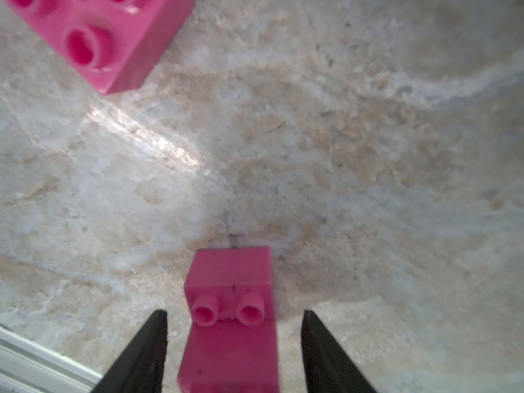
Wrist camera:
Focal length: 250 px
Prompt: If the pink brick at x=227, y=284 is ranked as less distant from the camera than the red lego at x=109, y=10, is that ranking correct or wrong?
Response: Wrong.

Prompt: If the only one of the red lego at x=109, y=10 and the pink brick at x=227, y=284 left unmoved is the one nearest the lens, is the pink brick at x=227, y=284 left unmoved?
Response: No.

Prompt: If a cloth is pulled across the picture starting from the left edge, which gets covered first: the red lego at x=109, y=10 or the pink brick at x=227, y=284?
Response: The red lego.

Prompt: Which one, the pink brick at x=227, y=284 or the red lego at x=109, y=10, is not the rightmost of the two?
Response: The red lego.

